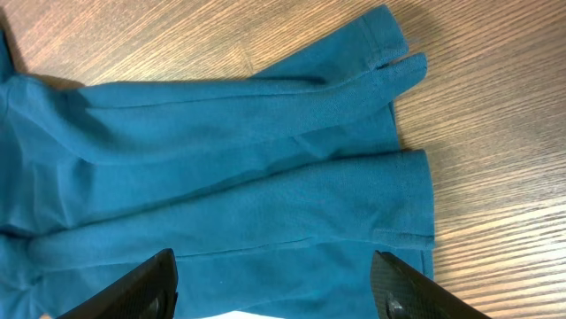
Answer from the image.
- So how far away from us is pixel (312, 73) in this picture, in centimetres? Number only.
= 23.7
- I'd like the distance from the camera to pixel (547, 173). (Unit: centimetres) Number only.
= 20.4
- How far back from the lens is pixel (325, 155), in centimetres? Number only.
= 24.8
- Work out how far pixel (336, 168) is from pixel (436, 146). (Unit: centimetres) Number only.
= 7.9
